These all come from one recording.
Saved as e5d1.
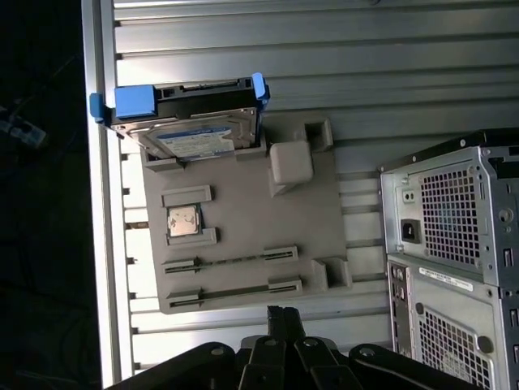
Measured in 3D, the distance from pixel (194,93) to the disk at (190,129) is 3.2cm.
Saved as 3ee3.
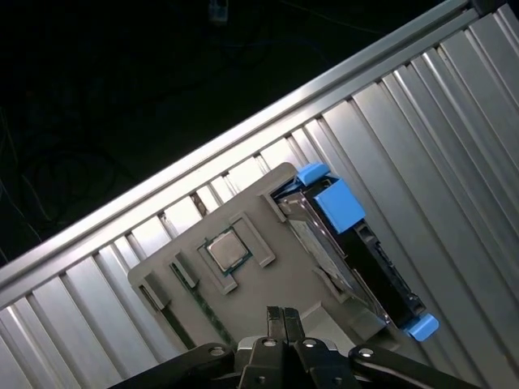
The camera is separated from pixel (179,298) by 32.8cm.
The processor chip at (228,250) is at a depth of 32.3cm.
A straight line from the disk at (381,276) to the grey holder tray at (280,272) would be 15.6cm long.
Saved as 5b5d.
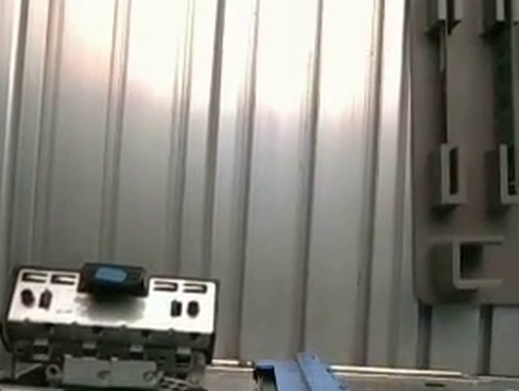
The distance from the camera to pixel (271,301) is 44.4cm.
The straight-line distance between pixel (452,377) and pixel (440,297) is 4.9cm.
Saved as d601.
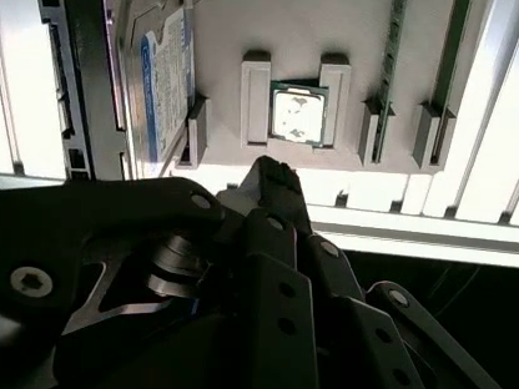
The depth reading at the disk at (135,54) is 18.3cm.
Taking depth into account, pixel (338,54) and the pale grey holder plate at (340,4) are 2.8cm apart.
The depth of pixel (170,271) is 11.7cm.
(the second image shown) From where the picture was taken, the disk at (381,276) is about 18.9cm away.
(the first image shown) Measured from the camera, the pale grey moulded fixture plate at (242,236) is 36.3cm away.
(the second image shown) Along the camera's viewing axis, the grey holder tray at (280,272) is 33.4cm out.
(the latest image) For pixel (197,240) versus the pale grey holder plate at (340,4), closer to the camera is pixel (197,240).
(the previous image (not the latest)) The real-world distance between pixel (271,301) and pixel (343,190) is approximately 8.2cm.
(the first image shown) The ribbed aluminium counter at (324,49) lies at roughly 38.1cm from the camera.
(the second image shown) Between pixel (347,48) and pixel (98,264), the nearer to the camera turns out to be pixel (98,264).
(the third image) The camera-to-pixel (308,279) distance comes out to 44.7cm.
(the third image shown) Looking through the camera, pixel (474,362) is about 44.8cm away.
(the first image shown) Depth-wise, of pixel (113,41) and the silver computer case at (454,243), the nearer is the silver computer case at (454,243).
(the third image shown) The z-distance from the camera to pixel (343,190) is 45.6cm.
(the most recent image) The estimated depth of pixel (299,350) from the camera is 7.9cm.
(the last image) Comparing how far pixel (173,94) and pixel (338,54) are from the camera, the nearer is pixel (173,94).
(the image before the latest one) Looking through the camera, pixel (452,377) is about 42.7cm away.
